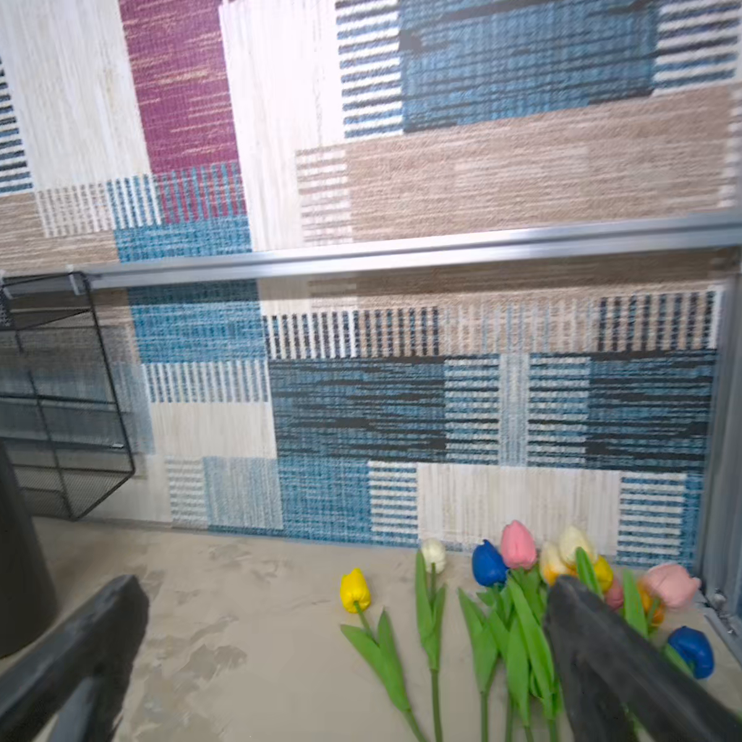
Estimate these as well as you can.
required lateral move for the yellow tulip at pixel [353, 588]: right
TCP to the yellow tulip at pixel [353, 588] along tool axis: 256 mm
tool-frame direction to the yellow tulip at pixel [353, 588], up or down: down
